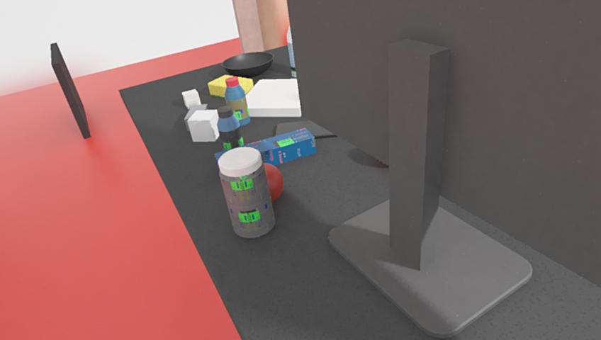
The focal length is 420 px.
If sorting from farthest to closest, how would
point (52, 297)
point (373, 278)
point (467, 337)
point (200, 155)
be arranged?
point (52, 297) → point (200, 155) → point (373, 278) → point (467, 337)

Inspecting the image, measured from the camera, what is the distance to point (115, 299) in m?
1.74

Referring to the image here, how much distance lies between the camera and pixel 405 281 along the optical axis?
0.50 m

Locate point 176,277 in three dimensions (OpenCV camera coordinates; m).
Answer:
(-0.539, 0.465, 1.810)

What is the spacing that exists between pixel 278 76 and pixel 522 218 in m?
0.94

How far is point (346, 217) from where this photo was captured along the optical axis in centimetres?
63.5

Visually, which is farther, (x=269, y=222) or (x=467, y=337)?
(x=269, y=222)

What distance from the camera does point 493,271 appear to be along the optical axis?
50.1 cm

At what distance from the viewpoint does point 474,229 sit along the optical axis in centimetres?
56.6

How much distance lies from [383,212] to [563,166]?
0.31m

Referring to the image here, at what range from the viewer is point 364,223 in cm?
60.4

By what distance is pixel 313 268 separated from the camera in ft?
1.82

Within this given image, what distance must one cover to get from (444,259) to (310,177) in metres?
0.29

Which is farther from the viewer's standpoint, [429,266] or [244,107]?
[244,107]

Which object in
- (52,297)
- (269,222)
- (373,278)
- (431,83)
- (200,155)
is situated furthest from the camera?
(52,297)

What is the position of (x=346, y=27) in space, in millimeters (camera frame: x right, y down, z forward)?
(56, -172, 506)

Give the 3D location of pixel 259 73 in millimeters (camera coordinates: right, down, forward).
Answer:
(-121, -281, 1215)

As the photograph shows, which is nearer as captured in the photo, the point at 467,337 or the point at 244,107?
the point at 467,337

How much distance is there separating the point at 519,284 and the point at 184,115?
0.83 meters

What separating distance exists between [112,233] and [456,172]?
2.06 m

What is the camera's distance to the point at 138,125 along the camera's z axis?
1.04m

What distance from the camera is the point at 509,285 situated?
481 millimetres

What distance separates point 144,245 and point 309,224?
1.61 metres
